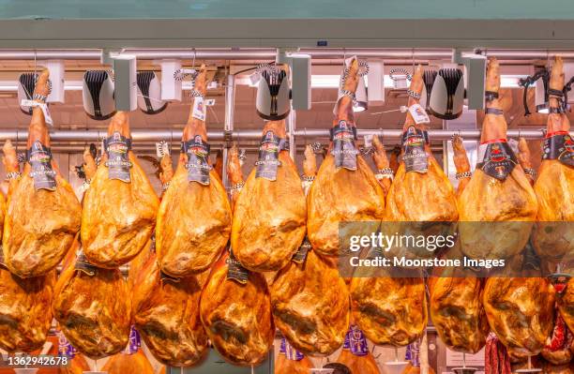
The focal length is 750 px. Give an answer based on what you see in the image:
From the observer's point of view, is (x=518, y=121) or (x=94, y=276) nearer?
(x=94, y=276)

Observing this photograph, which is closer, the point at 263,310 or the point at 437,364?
the point at 263,310

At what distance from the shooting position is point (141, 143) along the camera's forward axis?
4473 millimetres

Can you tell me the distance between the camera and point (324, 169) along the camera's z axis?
11.3 ft

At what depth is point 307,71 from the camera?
3.19 m

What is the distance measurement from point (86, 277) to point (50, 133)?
70cm

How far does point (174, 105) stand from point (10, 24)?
266 centimetres

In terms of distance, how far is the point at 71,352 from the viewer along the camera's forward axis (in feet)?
14.9

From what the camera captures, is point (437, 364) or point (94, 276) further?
point (437, 364)

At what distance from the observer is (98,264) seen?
3332mm

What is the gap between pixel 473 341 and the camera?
140 inches

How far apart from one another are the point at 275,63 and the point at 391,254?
0.99 meters

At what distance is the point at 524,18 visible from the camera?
10.3 feet

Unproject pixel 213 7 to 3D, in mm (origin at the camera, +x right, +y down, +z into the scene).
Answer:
(-304, -740, 3111)

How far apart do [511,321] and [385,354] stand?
3182mm

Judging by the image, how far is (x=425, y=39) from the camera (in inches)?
126

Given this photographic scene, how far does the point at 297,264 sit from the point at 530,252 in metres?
1.08

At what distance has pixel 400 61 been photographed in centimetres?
342

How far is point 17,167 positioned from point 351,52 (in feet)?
5.50

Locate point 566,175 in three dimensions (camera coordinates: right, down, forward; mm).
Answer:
(1278, -51, 3438)

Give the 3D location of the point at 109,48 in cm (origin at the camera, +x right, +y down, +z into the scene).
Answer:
(-76, -60, 323)
